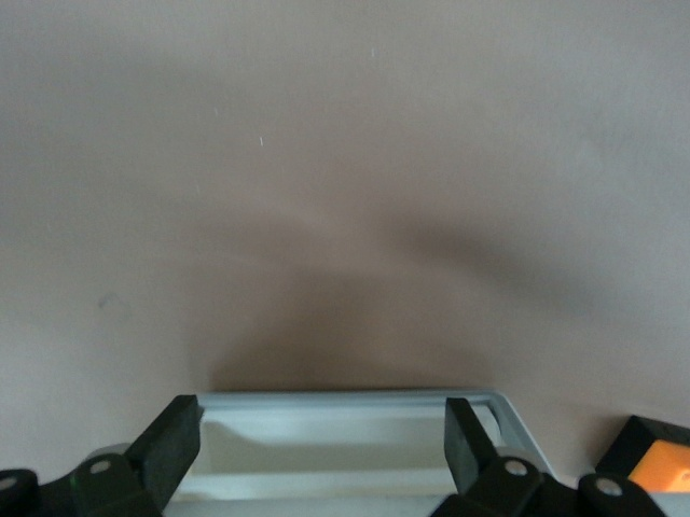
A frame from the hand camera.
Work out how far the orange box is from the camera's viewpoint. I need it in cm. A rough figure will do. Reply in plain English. Close to 37 cm.
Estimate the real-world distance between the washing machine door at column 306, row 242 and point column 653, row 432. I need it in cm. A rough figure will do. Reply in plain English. The camera can't see the washing machine door from here.
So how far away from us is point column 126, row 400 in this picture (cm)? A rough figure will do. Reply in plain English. Roughly 38 cm.
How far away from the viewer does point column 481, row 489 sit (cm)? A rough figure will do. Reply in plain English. About 10 cm from the camera.
